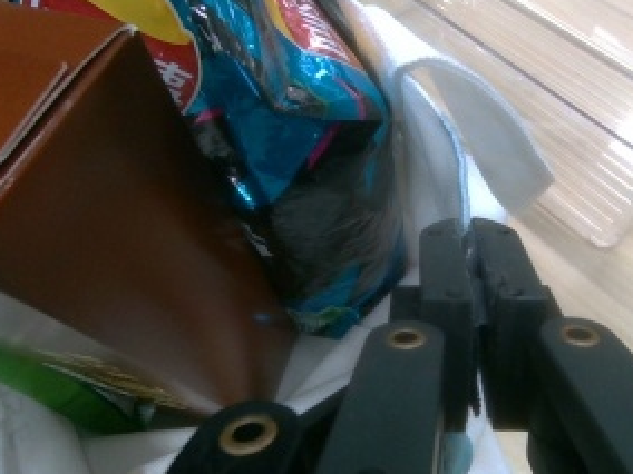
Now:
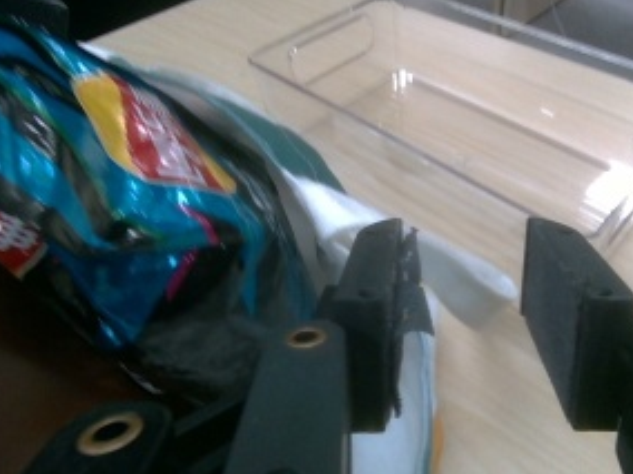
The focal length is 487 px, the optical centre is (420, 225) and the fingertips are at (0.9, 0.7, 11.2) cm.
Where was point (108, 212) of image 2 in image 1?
[285, 71]
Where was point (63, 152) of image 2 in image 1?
[252, 9]
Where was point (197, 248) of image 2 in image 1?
[347, 120]
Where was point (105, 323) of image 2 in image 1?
[250, 183]
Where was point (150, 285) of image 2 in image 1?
[296, 152]
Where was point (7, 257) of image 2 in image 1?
[181, 95]
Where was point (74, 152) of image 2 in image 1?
[257, 11]
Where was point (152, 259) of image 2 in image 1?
[305, 126]
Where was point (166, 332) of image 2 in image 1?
[301, 199]
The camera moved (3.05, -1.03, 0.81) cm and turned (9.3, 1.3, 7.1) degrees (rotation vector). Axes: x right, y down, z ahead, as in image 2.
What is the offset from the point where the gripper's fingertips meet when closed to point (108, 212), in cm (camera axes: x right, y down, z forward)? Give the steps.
Match in image 1: (285, 71)
Lens distortion: small
Without the rotation = (285, 71) rotated by (-9.3, -1.3, -7.1) degrees = (265, 171)
Shift in x = 265 - 108 = 157 px
Pixels from centre = 265 - 420 = -155 px
Depth = (focal length × move right - pixels from centre × move ahead) / shift = (487 × 3.05 - (-155) × 0.81) / 157 = (1485.35 - (-125.55)) / 157 = 1610.9 / 157 = 10.3 cm
Right of the camera = (x - centre x) × depth / focal length = (108 - 420) × 10.3 / 487 = -6.6 cm
Down from the camera = (y - centre y) × depth / focal length = (212 - 225) × 10.3 / 487 = -0.3 cm
From the fingertips = (right, down, depth) - fingertips = (-6.6, -0.3, 10.3) - (0.9, 0.7, 11.2) = (-7.5, -1.0, -0.9) cm
Between the fingers? no
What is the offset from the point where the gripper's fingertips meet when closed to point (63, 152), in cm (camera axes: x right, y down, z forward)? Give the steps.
Match in image 1: (252, 9)
Lens distortion: small
Without the rotation = (252, 9) rotated by (-9.3, -1.3, -7.1) degrees = (229, 118)
Shift in x = 229 - 63 = 166 px
Pixels from centre = 229 - 420 = -191 px
Depth = (focal length × move right - pixels from centre × move ahead) / shift = (487 × 3.05 - (-191) × 0.81) / 166 = (1485.35 - (-154.71)) / 166 = 1640.06 / 166 = 9.9 cm
Right of the camera = (x - centre x) × depth / focal length = (63 - 420) × 9.9 / 487 = -7.3 cm
Down from the camera = (y - centre y) × depth / focal length = (152 - 225) × 9.9 / 487 = -1.5 cm
From the fingertips = (right, down, depth) - fingertips = (-7.3, -1.5, 9.9) - (0.9, 0.7, 11.2) = (-8.2, -2.2, -1.3) cm
Between the fingers? no
